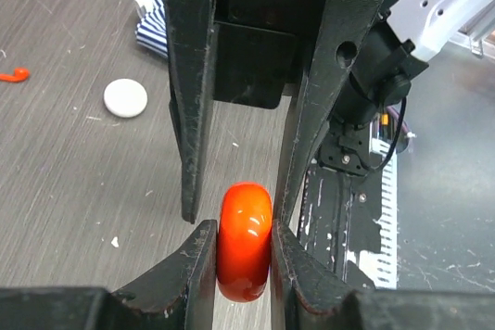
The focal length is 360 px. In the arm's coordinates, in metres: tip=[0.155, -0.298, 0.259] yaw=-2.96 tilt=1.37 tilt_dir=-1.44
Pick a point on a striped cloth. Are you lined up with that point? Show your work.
Striped cloth: at (150, 31)
Going straight down, the gripper lands at: (239, 228)
Offset right in the image: about -0.076 m
Offset up in the image: about 0.330 m
Image right, in the arm's axes = (cos(yaw), sin(yaw)) = (cos(-2.96), sin(-2.96)) = (-0.984, -0.181)
Image up, in the arm's axes = (-sin(yaw), cos(yaw)) = (0.181, -0.984)
Move = offset right * image right + offset up * image up = -0.076 * (-0.984, -0.181) + 0.330 * (0.181, -0.984) = (0.135, -0.311) m
New position = tip + move = (0.155, -0.298) + (0.135, -0.311) = (0.290, -0.609) m
Length of the move = sqrt(0.135^2 + (-0.311)^2) = 0.339 m
Lined up (within 0.02 m)? 0.339 >= 0.02, so no
